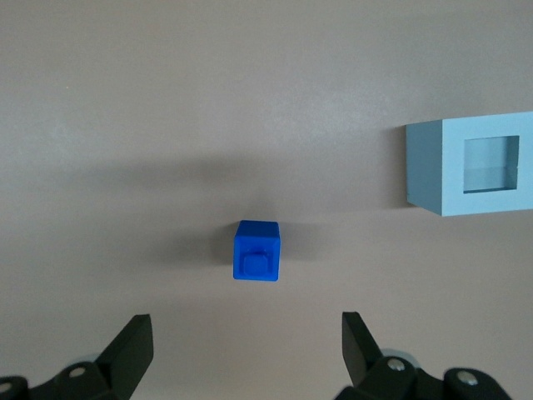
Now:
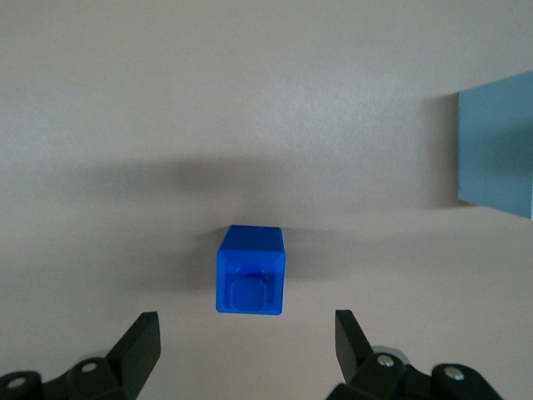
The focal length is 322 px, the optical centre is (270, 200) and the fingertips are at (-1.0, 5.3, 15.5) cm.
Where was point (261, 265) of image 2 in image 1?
[263, 246]
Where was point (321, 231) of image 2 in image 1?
[307, 225]
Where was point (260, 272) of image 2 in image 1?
[263, 251]
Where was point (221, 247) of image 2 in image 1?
[237, 234]
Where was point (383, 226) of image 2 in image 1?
[353, 221]
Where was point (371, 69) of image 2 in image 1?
[343, 108]
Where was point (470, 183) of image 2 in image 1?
[413, 191]
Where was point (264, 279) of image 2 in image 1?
[266, 256]
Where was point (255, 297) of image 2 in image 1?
[260, 268]
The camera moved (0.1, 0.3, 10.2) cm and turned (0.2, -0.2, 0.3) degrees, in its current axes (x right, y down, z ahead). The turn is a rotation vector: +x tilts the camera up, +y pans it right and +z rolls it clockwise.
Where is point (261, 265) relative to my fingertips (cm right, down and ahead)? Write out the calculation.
Match in image 1: (263, 246)
Lens distortion: small
With the camera's turn undone = (263, 246) rotated by (-0.2, 0.2, -0.3) degrees = (264, 247)
Disparity in y = 247 - 265 = -18 px
Pixels from centre = 247 - 200 = 47 px
Depth = (focal length × move down - pixels from centre × move ahead) / disparity = (322 × 0.3 - 47 × 10.2) / (-18) = (96.6 - 479.4) / (-18) = -382.8 / (-18) = 21.3 cm
Right of the camera = (x - centre x) × depth / focal length = (261 - 270) × 21.3 / 322 = -0.6 cm
Down from the camera = (y - centre y) × depth / focal length = (265 - 200) × 21.3 / 322 = 4.3 cm
From the fingertips = (right, down, depth) - fingertips = (-0.6, 4.3, 21.3) - (-1.0, 5.3, 15.5) = (0.4, -1.0, 5.8) cm
Would closing now pinch that exact spot? no
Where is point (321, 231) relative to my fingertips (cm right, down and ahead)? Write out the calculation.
Match in image 1: (307, 225)
Lens distortion: small
With the camera's turn undone = (307, 225) rotated by (-0.2, 0.2, -0.3) degrees = (308, 226)
Disparity in x = 308 - 321 = -13 px
Pixels from centre = 308 - 270 = 38 px
Depth = (focal length × move right - pixels from centre × move ahead) / disparity = (322 × 0.1 - 38 × 10.2) / (-13) = (32.2 - 387.6) / (-13) = -355.4 / (-13) = 27.3 cm
Right of the camera = (x - centre x) × depth / focal length = (321 - 270) × 27.3 / 322 = 4.3 cm
Down from the camera = (y - centre y) × depth / focal length = (231 - 200) × 27.3 / 322 = 2.6 cm
From the fingertips = (right, down, depth) - fingertips = (4.3, 2.6, 27.3) - (-1.0, 5.3, 15.5) = (5.3, -2.7, 11.8) cm
Would closing now pinch that exact spot? no
